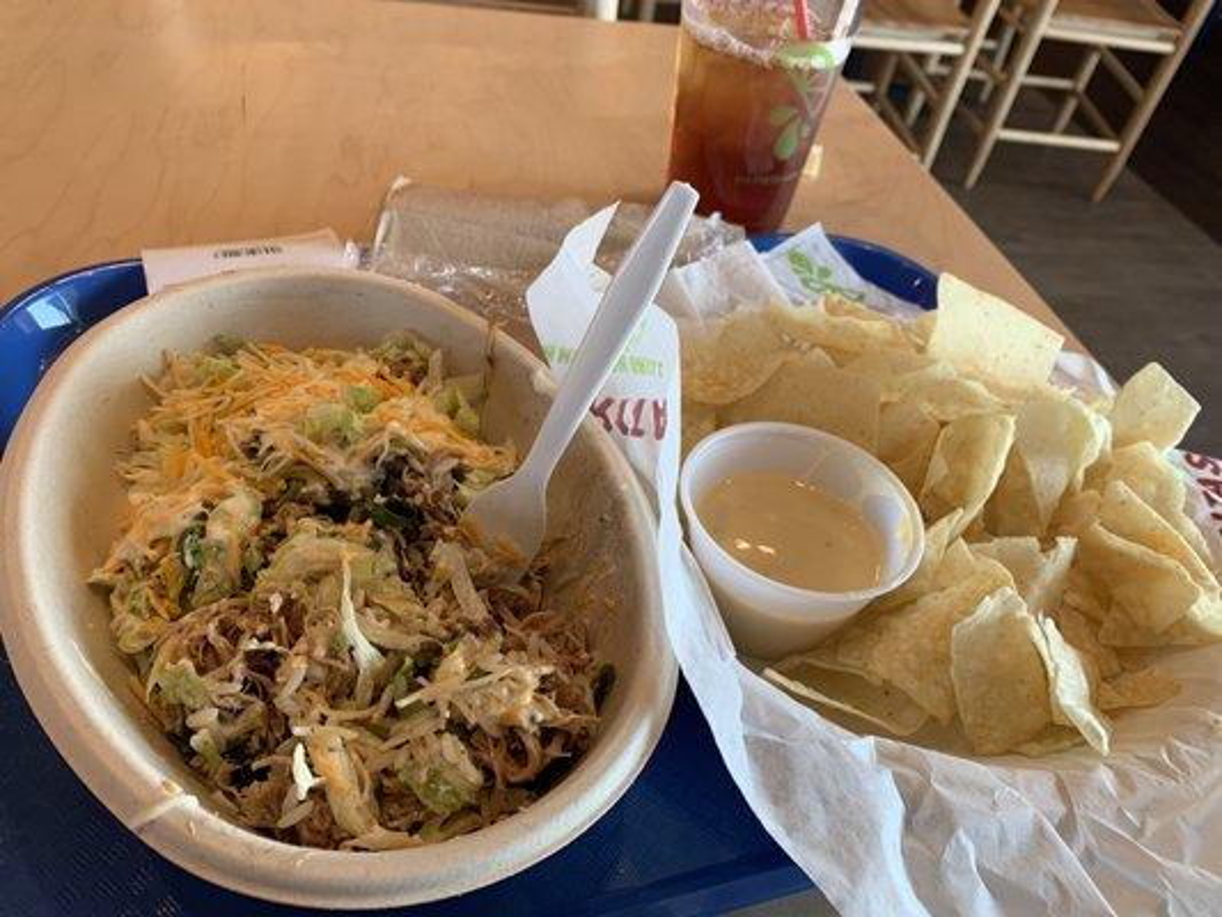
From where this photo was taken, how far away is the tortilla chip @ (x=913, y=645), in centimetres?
About 47.8 cm
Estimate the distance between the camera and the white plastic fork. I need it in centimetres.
About 45.3 cm
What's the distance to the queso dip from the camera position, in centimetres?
About 51.4 cm
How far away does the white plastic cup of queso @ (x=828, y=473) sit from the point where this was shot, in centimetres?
About 52.8 cm
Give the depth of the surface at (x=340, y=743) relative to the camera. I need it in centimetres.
About 40.4 cm
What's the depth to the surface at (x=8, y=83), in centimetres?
About 62.2 cm
